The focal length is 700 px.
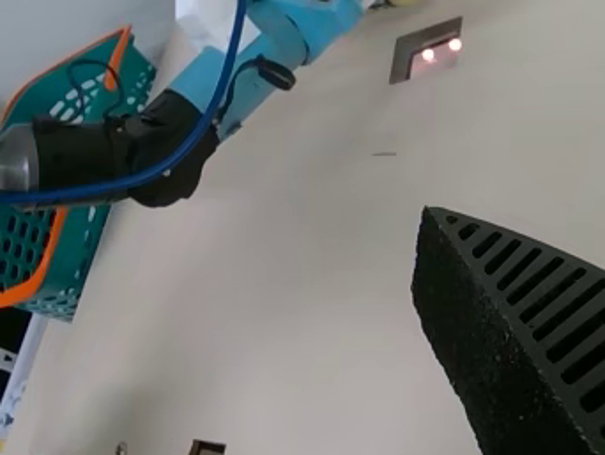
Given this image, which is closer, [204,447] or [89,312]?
[204,447]

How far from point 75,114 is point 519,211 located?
75.9cm

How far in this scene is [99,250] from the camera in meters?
0.782

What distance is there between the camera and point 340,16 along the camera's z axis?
536 mm

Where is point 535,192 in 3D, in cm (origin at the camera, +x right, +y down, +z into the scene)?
(15.1, -2.3, 47.4)

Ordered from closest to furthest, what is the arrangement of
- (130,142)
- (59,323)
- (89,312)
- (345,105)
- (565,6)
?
(130,142) < (565,6) < (345,105) < (89,312) < (59,323)

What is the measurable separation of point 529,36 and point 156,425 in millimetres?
434

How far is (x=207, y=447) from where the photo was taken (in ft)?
1.799

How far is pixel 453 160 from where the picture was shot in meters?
0.527

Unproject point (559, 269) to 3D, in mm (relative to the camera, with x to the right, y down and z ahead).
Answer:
(34, 6, 96)

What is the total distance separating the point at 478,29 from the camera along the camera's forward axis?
0.570 m

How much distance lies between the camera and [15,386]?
49.83 inches

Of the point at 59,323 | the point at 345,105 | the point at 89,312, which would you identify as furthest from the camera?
the point at 59,323

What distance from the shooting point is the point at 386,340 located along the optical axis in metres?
0.492

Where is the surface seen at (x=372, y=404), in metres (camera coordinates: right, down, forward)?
(0.046, 0.120, 0.476)

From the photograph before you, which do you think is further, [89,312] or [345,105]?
[89,312]

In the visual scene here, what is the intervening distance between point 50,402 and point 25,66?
762mm

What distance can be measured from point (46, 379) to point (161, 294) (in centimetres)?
18.8

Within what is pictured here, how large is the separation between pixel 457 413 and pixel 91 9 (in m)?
0.886

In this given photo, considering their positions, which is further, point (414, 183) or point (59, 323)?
point (59, 323)

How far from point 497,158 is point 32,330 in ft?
3.034

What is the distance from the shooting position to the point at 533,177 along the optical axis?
1.573 ft

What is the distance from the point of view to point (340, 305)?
1.744 feet
